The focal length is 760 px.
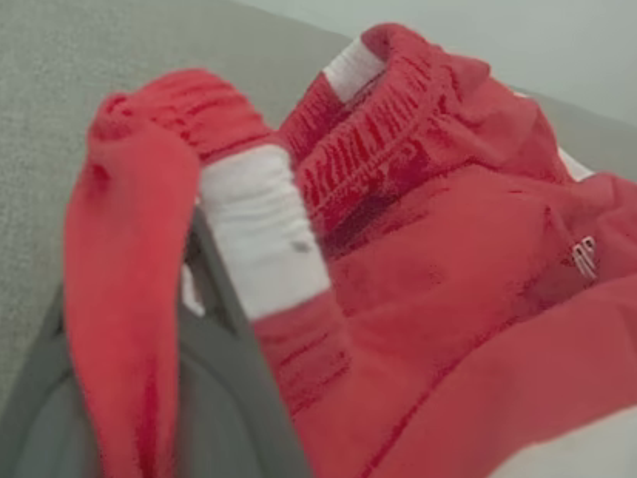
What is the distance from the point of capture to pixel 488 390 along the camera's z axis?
177 mm

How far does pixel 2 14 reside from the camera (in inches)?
10.89

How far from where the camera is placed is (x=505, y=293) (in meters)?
0.211

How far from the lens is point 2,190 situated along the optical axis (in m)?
0.205

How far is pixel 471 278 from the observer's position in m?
0.205

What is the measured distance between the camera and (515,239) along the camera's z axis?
0.221m

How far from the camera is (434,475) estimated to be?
162 mm

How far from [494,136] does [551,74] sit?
0.517 meters

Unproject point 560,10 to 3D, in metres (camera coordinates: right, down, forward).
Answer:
(0.203, -0.198, 0.693)

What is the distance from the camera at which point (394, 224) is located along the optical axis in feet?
0.732

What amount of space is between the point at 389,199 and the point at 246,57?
148mm

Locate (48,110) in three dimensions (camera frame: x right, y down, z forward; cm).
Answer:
(-9.1, -4.4, 24.2)

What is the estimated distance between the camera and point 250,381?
7.7 centimetres

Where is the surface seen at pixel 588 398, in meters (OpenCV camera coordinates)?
(0.057, 0.034, 0.181)
